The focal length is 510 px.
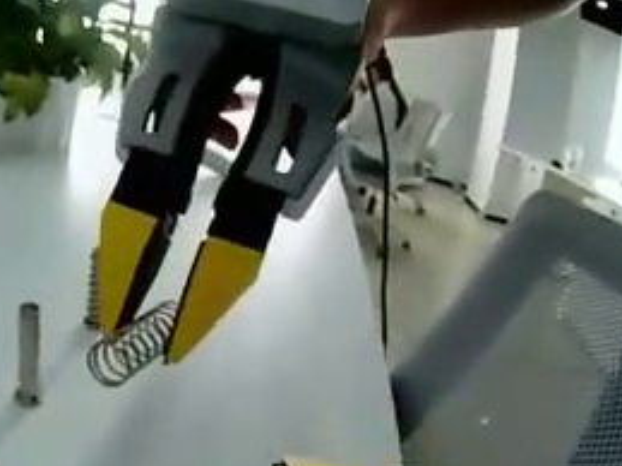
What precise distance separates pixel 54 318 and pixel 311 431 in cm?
19.0

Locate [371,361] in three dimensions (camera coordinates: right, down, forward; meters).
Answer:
(0.048, 0.093, 0.369)

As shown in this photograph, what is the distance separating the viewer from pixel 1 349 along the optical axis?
0.852 feet

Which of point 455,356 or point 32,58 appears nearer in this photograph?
point 455,356

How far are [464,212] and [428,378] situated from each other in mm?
4768

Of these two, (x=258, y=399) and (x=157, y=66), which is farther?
(x=258, y=399)

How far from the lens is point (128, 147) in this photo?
6.87 inches

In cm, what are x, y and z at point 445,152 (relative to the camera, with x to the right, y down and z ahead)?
(149.2, -83.3, 532.2)

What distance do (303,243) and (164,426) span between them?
35.6 cm

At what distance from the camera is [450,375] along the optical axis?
0.330 meters

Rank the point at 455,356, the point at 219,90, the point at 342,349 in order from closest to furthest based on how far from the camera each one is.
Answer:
the point at 219,90 < the point at 455,356 < the point at 342,349

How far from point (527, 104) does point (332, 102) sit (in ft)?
16.283

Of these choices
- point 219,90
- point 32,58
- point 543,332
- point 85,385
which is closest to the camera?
point 219,90

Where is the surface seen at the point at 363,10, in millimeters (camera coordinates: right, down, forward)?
(23, -75, 164)

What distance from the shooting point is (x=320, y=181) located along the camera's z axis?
18.2 centimetres

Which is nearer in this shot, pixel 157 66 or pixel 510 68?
pixel 157 66

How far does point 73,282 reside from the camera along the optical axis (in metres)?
0.366

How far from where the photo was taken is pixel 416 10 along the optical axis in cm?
26.5

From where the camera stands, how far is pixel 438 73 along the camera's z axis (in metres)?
4.970

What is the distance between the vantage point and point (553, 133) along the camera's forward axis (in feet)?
14.971

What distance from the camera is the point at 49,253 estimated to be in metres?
0.401

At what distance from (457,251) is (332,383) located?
3.439 m

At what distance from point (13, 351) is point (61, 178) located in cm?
41.7
